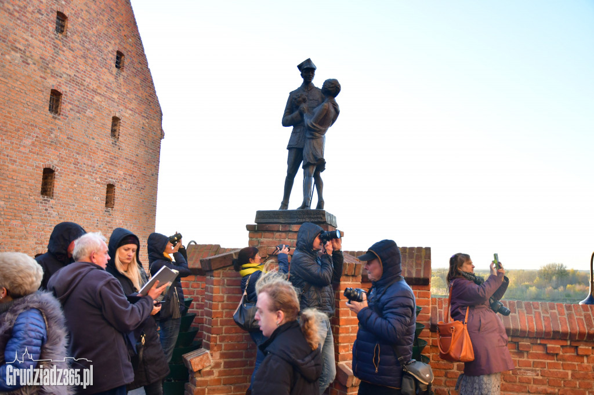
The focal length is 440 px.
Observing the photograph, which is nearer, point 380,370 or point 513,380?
point 380,370

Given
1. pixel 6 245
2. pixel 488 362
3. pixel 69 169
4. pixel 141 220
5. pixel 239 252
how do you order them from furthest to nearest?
pixel 141 220, pixel 69 169, pixel 6 245, pixel 239 252, pixel 488 362

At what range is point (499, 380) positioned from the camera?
3855mm

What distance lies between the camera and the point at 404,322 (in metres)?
2.96

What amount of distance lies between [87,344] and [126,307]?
0.30 meters

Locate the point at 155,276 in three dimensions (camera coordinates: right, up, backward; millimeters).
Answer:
(-1012, -567, -3123)

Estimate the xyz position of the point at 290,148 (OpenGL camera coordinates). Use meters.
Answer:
(-0.09, 0.65, -5.79)

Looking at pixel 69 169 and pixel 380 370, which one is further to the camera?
pixel 69 169

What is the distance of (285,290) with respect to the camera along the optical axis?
90.0 inches

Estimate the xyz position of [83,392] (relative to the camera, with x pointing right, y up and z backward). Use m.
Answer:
(-1.30, -1.19, -2.64)

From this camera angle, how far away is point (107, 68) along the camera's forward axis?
1667 cm

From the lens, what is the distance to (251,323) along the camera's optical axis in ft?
13.0

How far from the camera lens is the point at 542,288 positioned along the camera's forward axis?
40.1m

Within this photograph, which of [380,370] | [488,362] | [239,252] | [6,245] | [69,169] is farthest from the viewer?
[69,169]

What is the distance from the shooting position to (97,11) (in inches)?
645

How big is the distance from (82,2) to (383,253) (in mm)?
16730

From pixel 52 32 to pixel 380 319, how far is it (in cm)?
1553

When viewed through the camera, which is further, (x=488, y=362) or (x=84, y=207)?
(x=84, y=207)

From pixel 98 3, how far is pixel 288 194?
14944 mm

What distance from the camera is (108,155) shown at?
658 inches

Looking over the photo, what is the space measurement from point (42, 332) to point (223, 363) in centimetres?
262

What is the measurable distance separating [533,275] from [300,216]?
2381 inches

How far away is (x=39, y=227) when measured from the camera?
44.5 ft
